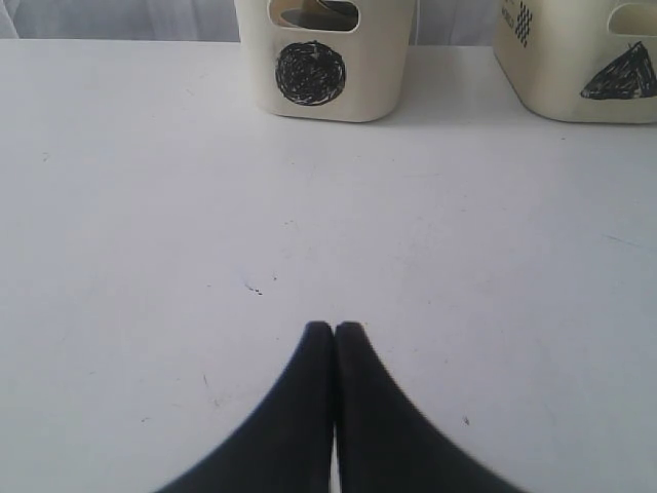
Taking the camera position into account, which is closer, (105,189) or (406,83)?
(105,189)

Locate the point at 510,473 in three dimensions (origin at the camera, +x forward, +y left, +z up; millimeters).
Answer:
(238, -86, -117)

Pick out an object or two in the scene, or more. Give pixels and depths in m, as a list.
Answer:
- circle bin [326, 62]: 0.454 m

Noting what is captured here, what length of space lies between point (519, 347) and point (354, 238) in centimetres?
13.3

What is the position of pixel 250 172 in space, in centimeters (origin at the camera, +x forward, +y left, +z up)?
(43.9, 6.6, 4.5)

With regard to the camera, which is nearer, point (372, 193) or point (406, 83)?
point (372, 193)

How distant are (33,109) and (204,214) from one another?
26.8 cm

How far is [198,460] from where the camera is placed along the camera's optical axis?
0.241m

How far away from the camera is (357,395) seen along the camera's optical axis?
0.274ft

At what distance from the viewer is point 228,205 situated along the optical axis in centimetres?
40.0

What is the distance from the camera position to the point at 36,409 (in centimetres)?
26.0

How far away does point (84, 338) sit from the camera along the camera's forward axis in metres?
0.295

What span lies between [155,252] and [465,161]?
0.910 ft

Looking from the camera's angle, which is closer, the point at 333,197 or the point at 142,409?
the point at 142,409

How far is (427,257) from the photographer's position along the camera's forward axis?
0.357 metres

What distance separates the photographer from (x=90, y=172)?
0.434 m

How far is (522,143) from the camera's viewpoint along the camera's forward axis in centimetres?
48.4

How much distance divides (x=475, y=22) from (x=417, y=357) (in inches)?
21.58
